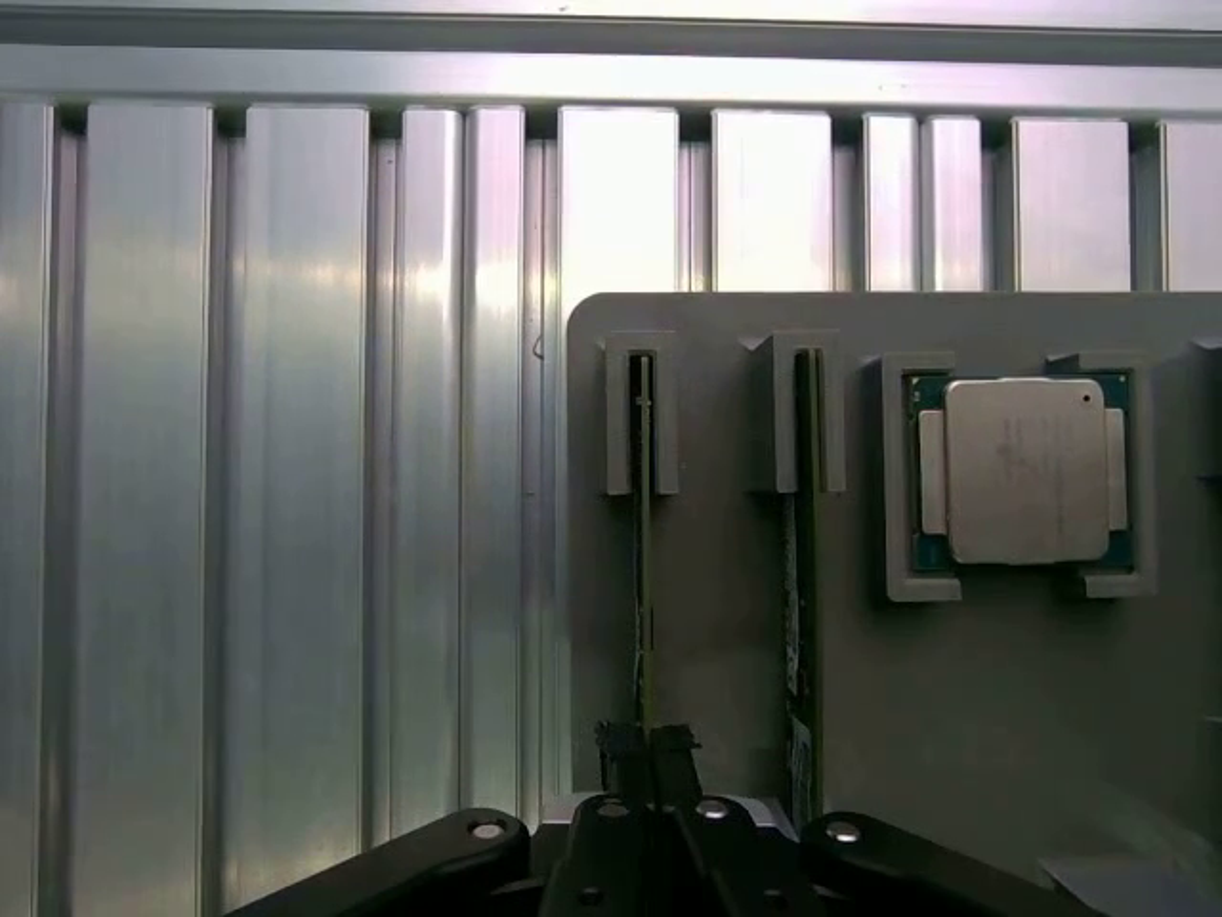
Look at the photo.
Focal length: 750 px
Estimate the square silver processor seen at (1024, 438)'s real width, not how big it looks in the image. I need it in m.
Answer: That'd be about 0.038 m.
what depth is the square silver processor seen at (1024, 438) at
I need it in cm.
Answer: Roughly 17.2 cm from the viewpoint.
